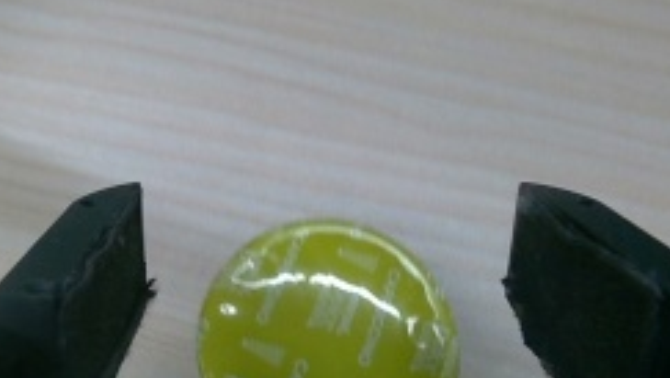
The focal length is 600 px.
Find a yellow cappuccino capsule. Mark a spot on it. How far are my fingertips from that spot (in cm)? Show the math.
Where the fingertips would meet: at (321, 216), depth ≈ 11.2 cm
Yellow cappuccino capsule: at (326, 324), depth ≈ 12.0 cm
Forward = object depth - fingertip depth = 12.0 - 11.2 = 0.8 cm
Right of the fingertips ≈ 0.2 cm
Down from the fingertips ≈ 2.2 cm
Distance = √(forward² + right² + down²) = √(0.8² + 0.2² + 2.2²) = 2.3 cm
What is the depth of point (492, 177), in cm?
17.6
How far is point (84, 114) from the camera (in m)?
0.193
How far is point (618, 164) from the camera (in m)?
0.177
